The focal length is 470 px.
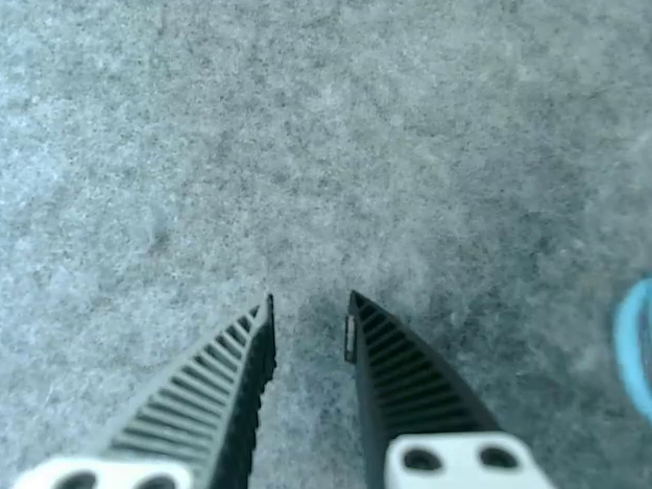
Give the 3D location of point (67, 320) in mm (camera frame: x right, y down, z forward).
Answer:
(-87, 26, 159)

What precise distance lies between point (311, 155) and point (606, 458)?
0.135m

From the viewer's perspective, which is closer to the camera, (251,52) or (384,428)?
(384,428)

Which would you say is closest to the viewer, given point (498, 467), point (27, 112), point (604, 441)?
point (498, 467)

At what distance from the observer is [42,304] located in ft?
0.528

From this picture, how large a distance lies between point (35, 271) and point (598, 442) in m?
0.191

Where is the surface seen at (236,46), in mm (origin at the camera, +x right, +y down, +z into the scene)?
(-33, -74, 177)

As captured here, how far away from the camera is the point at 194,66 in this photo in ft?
0.579

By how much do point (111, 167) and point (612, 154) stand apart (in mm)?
176

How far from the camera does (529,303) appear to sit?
15.6 centimetres

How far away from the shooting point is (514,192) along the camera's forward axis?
16.4 centimetres

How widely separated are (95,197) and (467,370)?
14.1 centimetres

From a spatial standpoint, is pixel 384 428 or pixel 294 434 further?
pixel 294 434

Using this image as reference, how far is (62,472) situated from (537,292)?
0.141 m

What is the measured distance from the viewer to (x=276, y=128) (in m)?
0.172

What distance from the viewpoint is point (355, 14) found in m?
0.178

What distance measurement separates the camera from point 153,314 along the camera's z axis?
0.158 meters

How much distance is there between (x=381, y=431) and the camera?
0.284 feet

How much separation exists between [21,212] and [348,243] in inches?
4.58

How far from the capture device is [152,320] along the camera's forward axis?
0.517 ft

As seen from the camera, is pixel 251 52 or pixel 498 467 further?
pixel 251 52

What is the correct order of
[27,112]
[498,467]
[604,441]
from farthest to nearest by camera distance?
[27,112], [604,441], [498,467]

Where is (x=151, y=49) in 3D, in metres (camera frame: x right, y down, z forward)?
(-0.065, -0.073, 0.178)
